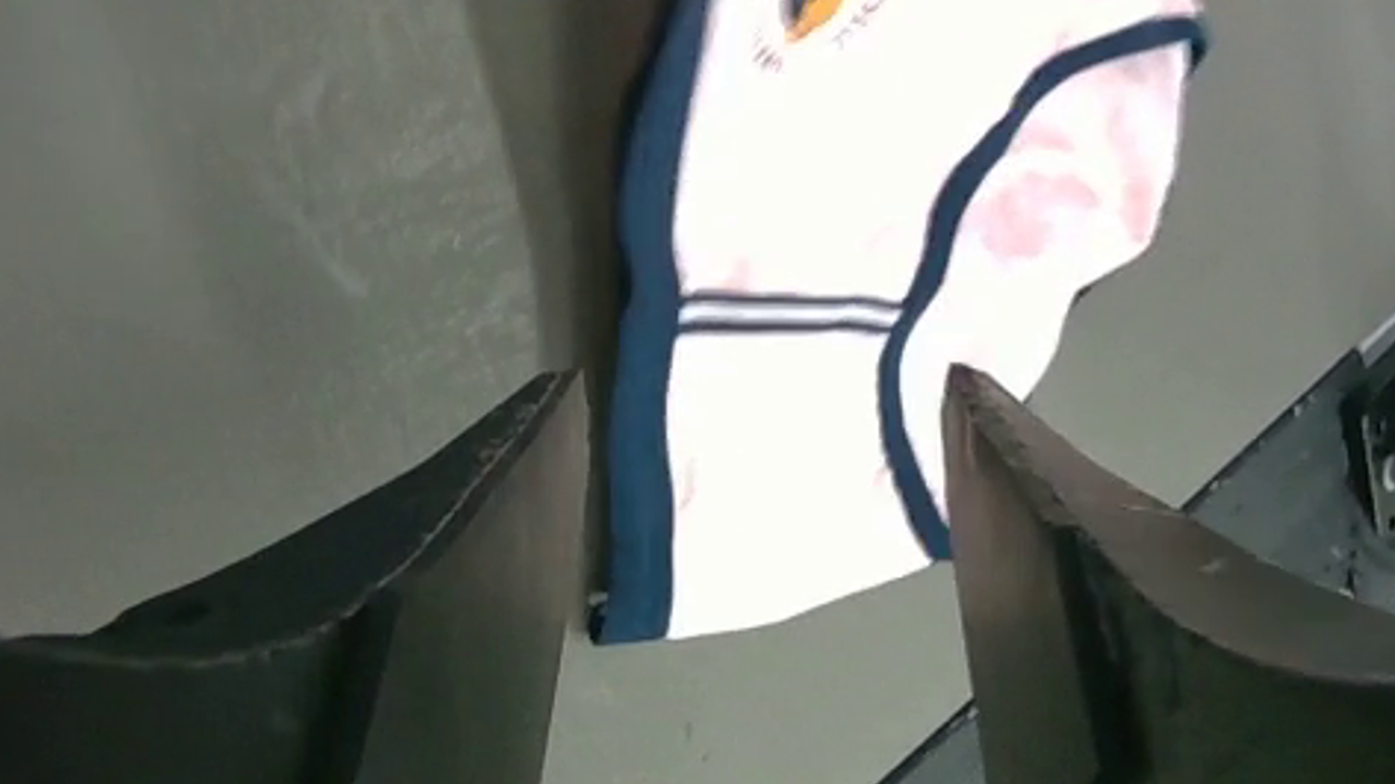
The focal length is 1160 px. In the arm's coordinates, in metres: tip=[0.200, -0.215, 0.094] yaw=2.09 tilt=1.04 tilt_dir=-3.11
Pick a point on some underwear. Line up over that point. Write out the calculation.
Underwear: at (903, 131)
Spot straight below the gripper: (491, 353)
Gap right in the picture ≈ 0.091 m
Gap up in the picture ≈ 0.045 m
Picture right, in the arm's axes = (cos(yaw), sin(yaw)) = (cos(2.09), sin(2.09)) = (-0.496, 0.868)
Picture up, in the arm's axes = (-sin(yaw), cos(yaw)) = (-0.868, -0.496)
Move = gap right * picture right + gap up * picture up = 0.091 * (-0.496, 0.868) + 0.045 * (-0.868, -0.496) = (-0.084, 0.057) m
New position = tip + move = (0.200, -0.215) + (-0.084, 0.057) = (0.116, -0.158) m
Length of the move = sqrt((-0.084)^2 + 0.057^2) = 0.102 m
Lined up already (within 0.02 m)? 0.102 >= 0.02, so no
